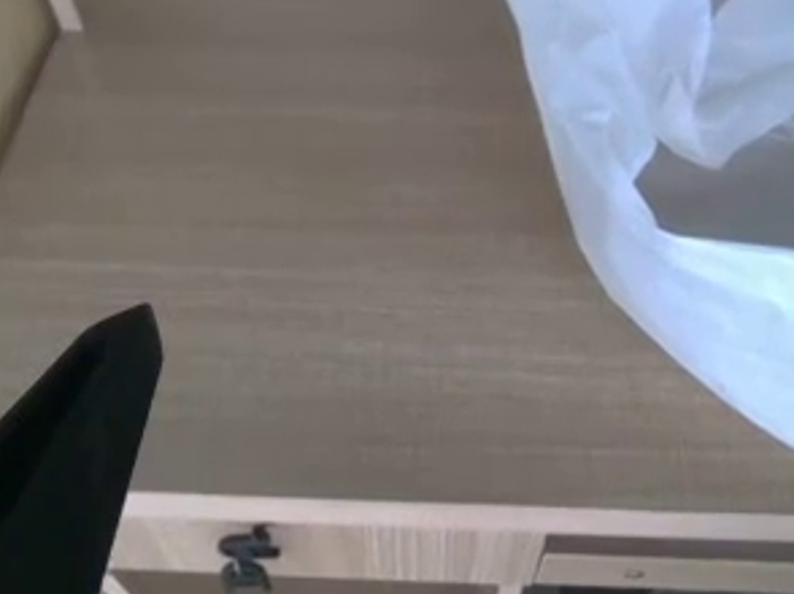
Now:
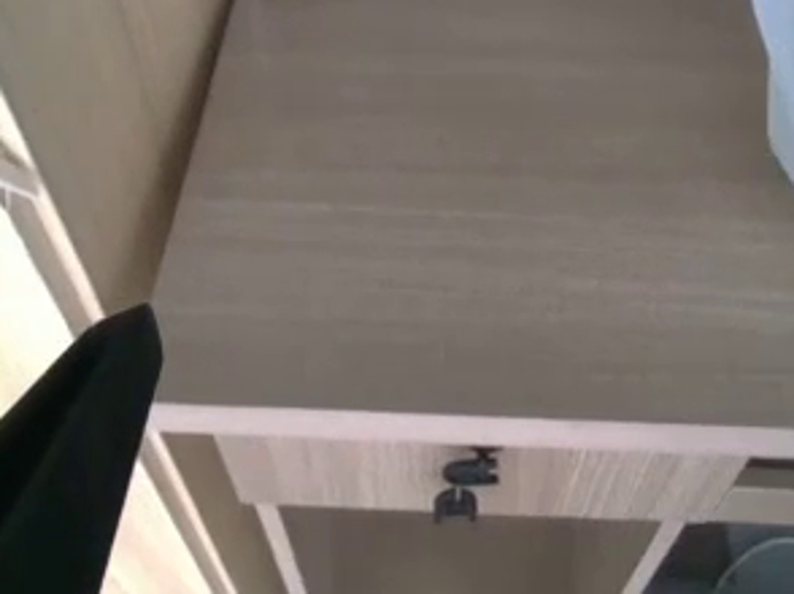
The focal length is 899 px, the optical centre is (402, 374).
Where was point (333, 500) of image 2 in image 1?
[143, 565]
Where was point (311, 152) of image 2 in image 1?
[105, 206]
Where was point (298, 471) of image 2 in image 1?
hidden
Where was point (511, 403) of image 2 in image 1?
[267, 480]
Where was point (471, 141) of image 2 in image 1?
[273, 192]
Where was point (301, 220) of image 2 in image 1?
[81, 280]
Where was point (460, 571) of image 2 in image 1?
out of view
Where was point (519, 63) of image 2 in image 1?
[338, 106]
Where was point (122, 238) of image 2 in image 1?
out of view
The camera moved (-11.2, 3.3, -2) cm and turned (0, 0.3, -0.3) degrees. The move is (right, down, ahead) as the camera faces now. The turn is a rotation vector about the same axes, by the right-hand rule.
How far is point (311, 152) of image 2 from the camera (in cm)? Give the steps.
Match in image 1: (105, 206)
Lens distortion: small
Corrected for the turn = (105, 206) rotated by (0, -0.3, 0.3) degrees = (101, 204)
Parallax in x = 101 - 311 = -210 px
Pixels from centre = 101 - 402 = -301 px
Depth = (focal length × move right - pixels from centre × move ahead) / parallax = (899 × (-11.2) - (-301) × (-2)) / (-210) = (-10068.8 - 602) / (-210) = -10670.8 / (-210) = 50.8 cm
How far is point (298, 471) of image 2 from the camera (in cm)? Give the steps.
Match in image 1: hidden, so can't triangulate
Estimated depth ≈ 49.6 cm
